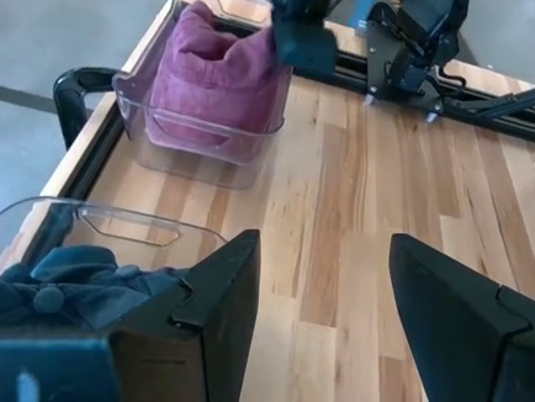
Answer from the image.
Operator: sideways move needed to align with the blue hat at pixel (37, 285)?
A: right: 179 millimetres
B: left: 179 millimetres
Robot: B: left: 179 millimetres
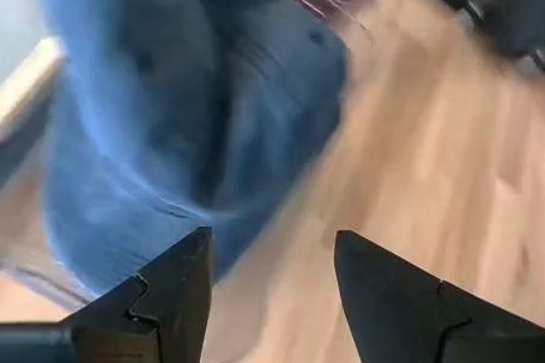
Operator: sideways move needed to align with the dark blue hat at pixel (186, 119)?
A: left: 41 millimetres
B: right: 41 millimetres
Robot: A: left: 41 millimetres
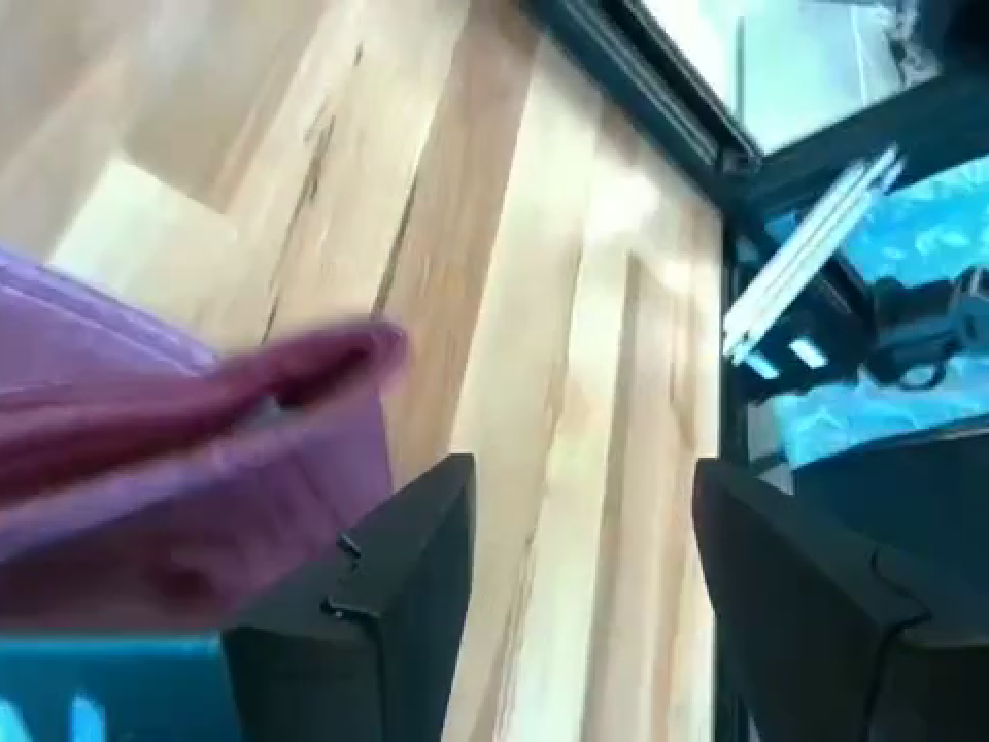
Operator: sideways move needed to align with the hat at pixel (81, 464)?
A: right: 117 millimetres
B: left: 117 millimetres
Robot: B: left: 117 millimetres
